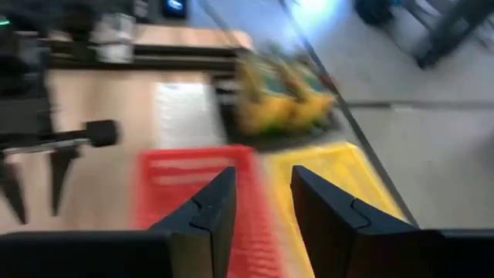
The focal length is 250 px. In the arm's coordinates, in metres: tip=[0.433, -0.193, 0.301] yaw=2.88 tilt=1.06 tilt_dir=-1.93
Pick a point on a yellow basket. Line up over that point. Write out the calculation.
Yellow basket: pixel (339, 174)
Going straight down, the gripper lands: below the image
Offset right in the image ≈ 0.130 m
Offset up in the image ≈ 0.108 m
Image right, in the arm's axes = (cos(yaw), sin(yaw)) = (cos(2.88), sin(2.88)) = (-0.966, 0.259)
Image up, in the arm's axes = (-sin(yaw), cos(yaw)) = (-0.259, -0.966)
Move = offset right × image right + offset up × image up = 0.130 × (-0.966, 0.259) + 0.108 × (-0.259, -0.966) = (-0.154, -0.071) m
New position = tip + move = (0.433, -0.193) + (-0.154, -0.071) = (0.279, -0.264) m
Distance to move = √((-0.154)² + (-0.071)²) = 0.170 m
Lined up before moving (within 0.02 m)? 0.170 ≥ 0.02, so no
